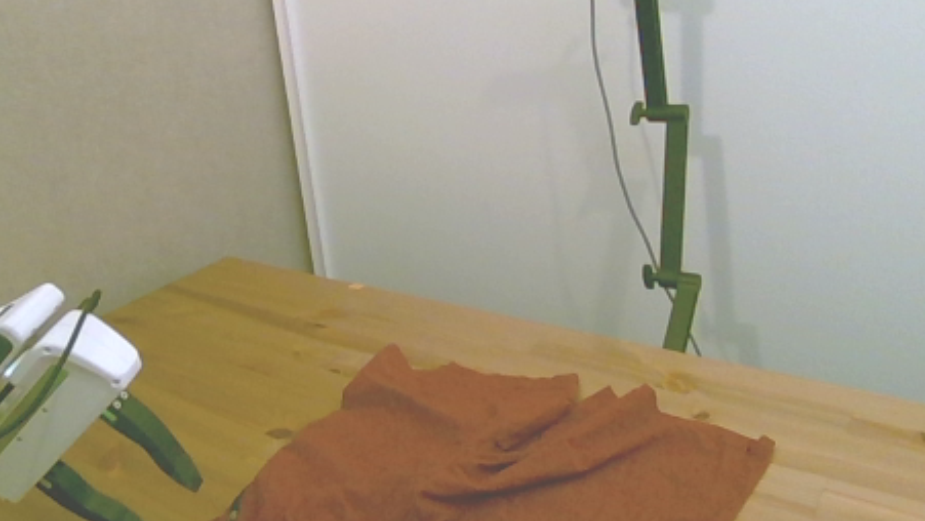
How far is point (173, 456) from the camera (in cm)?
65.2
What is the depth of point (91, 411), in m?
0.628
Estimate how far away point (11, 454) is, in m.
0.666
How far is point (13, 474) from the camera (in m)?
0.674
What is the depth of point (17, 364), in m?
0.612
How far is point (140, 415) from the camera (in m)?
0.648
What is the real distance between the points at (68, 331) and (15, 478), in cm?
16.5
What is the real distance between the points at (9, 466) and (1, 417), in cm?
4.9
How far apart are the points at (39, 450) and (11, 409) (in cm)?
4.1
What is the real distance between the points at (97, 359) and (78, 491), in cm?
15.3
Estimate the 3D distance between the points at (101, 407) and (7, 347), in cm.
8.7
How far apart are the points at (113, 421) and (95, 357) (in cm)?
6.5
